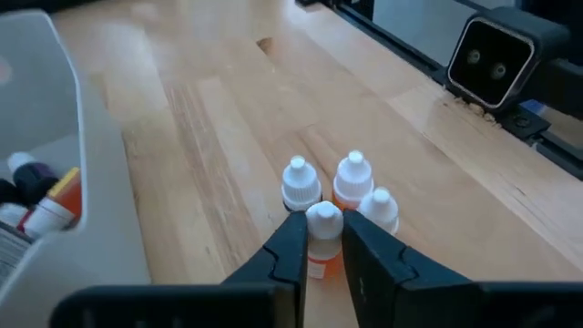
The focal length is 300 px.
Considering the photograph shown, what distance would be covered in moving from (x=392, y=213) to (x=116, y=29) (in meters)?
0.380

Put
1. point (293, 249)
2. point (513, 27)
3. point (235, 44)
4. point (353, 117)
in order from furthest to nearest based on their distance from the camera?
point (235, 44) > point (353, 117) > point (513, 27) > point (293, 249)

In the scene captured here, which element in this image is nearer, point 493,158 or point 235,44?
point 493,158

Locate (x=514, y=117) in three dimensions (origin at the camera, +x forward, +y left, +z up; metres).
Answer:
(0.182, -0.137, 0.031)

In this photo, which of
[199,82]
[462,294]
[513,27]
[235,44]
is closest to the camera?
[462,294]

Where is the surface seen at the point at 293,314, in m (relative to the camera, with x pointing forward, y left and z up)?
(0.057, 0.000, -0.029)

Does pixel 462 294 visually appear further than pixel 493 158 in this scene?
No

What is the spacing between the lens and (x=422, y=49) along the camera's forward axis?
245 mm

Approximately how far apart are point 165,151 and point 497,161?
0.207m

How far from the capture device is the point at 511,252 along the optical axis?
0.442ft

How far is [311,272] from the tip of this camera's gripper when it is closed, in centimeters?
3.8

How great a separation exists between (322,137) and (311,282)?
0.094 meters

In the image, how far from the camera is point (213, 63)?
0.878 ft

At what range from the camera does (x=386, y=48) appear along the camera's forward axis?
251 millimetres

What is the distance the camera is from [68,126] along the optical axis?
210mm

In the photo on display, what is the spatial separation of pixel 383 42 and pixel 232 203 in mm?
195

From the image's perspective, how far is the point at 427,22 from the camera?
1.744m

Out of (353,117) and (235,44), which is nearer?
(353,117)

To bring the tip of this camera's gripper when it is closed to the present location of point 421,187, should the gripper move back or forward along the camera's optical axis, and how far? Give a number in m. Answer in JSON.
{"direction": "forward", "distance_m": 0.052}

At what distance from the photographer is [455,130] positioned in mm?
185

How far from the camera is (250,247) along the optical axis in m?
0.151

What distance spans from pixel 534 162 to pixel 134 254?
0.216 m

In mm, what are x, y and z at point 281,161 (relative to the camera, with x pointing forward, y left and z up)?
(185, 8, 3)

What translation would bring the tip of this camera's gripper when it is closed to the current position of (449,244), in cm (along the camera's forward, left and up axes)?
(3.1, -6.4, -1.8)

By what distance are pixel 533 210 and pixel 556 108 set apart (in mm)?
62

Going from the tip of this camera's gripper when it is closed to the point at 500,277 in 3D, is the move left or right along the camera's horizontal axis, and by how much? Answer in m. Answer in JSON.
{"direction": "right", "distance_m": 0.081}

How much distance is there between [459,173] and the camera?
0.164 metres
